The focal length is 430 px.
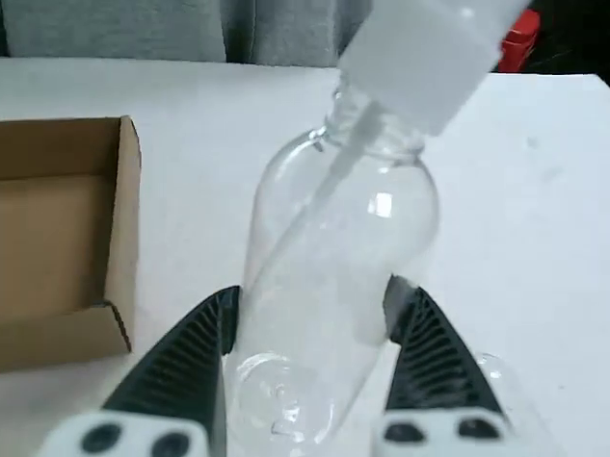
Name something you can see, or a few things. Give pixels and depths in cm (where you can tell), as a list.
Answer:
- box (55,230): 29.5 cm
- held bottle (334,259)

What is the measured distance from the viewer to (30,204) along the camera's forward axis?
305 millimetres

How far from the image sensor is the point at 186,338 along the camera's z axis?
104 mm

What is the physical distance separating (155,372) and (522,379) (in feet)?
0.803

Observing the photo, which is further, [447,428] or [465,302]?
[465,302]

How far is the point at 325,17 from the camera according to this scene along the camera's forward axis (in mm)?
462

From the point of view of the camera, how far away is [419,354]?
10.0 cm

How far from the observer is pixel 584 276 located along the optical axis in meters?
0.325

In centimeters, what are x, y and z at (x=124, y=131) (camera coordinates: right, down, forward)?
(-11.6, -6.3, 28.3)

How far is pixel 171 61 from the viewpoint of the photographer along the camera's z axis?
459 mm

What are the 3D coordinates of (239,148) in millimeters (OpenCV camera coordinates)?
(-56, -69, 376)

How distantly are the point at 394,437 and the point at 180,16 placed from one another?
447mm

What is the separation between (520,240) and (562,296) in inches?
2.12

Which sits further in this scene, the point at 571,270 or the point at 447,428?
the point at 571,270

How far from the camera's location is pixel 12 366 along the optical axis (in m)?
0.223

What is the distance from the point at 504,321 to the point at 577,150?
0.258 meters

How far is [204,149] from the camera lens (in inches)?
14.56

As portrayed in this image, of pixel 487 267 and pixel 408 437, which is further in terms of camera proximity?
pixel 487 267
